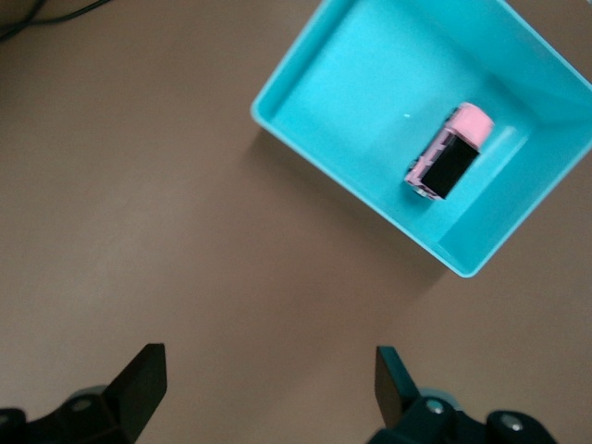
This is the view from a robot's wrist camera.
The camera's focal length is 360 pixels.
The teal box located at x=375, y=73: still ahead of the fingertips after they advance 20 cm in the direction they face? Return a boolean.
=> true
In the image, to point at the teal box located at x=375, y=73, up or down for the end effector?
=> up
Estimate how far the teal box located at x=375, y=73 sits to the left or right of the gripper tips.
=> right: 11.0 cm
